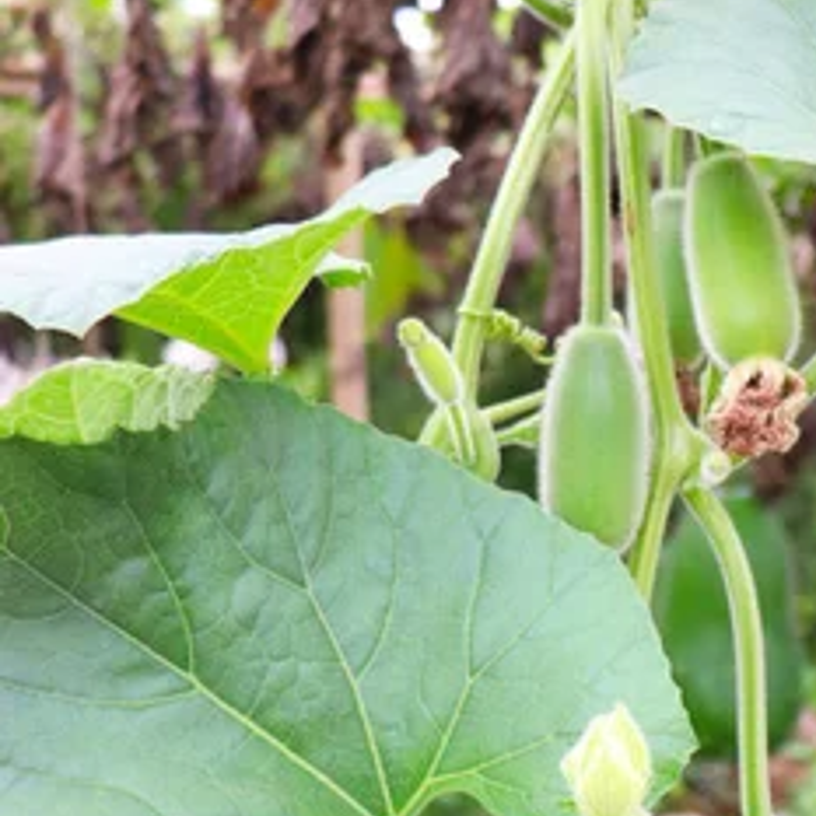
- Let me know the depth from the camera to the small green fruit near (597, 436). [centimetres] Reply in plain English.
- The small green fruit near (597, 436) sits about 100.0 cm away.
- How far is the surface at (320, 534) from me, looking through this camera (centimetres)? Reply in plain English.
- Roughly 97.9 cm from the viewpoint.
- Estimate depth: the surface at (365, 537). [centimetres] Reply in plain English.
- 98.0 cm from the camera.
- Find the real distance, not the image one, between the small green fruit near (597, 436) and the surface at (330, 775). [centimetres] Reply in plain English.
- Roughly 13.3 cm in a straight line.
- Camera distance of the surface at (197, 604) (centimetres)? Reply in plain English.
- 97.3 cm, roughly.
